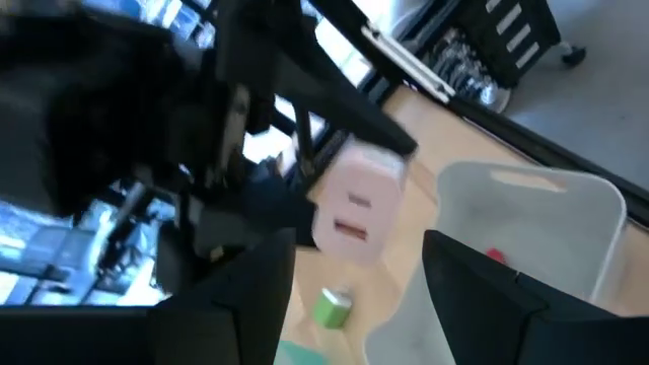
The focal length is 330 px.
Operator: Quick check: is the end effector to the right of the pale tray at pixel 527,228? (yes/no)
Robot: No.
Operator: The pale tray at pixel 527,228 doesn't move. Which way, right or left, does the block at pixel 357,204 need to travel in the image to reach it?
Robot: Right.
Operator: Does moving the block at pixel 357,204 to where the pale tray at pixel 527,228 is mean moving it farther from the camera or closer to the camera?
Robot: Farther.
